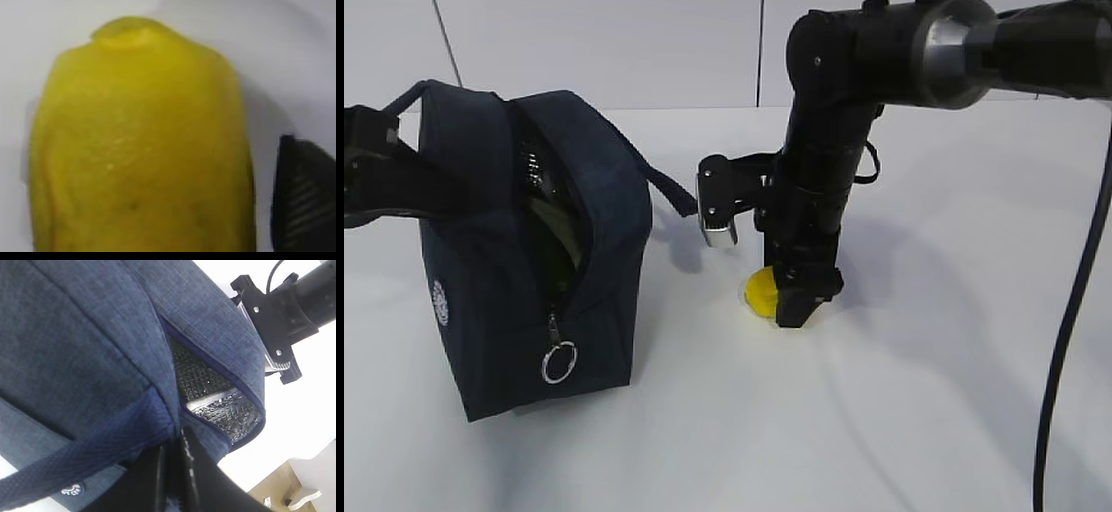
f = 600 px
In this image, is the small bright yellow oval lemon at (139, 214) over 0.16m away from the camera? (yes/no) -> no
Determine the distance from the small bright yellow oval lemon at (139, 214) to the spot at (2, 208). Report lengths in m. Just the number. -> 0.061
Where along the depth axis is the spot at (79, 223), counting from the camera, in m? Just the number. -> 0.100
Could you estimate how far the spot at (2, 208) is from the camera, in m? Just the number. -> 0.147
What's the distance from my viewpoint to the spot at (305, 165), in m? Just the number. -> 0.108
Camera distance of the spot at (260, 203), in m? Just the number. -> 0.145
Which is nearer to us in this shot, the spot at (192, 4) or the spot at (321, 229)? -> spot at (321, 229)
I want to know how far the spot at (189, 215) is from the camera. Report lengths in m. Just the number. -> 0.099
